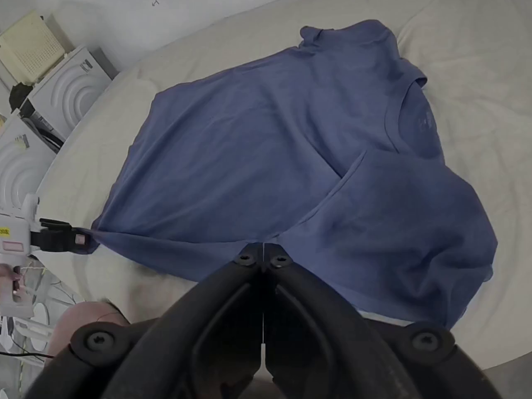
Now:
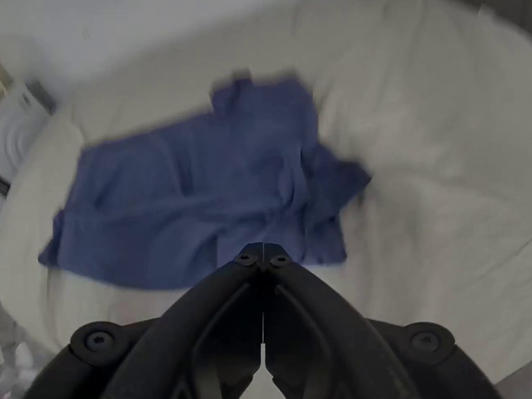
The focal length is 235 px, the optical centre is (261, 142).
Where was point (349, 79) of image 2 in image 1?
[426, 33]
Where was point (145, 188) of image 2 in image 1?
[231, 115]
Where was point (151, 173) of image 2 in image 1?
[238, 103]
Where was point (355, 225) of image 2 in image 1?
[447, 136]
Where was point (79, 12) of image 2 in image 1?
out of view
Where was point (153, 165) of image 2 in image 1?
[240, 97]
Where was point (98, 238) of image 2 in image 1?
[174, 164]
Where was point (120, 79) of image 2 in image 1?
[191, 42]
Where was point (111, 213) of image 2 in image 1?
[191, 140]
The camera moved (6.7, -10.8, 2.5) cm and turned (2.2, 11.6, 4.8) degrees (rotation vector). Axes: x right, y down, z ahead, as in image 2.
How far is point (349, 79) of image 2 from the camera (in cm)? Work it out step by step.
Same point in image 1: (426, 33)
Lens distortion: too large to triangulate
Depth ≈ 39.9 cm
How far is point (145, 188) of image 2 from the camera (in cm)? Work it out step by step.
Same point in image 1: (231, 115)
Lens distortion: too large to triangulate
Depth ≈ 39.1 cm
